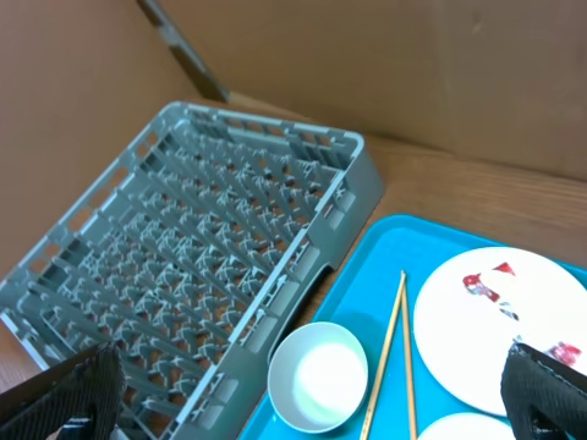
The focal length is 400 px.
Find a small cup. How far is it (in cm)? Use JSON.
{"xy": [318, 370], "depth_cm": 48.5}
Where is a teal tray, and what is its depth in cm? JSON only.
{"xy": [407, 243], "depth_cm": 54.5}
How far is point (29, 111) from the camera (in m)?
0.792
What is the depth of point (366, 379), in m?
0.427
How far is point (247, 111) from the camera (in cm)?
86.9
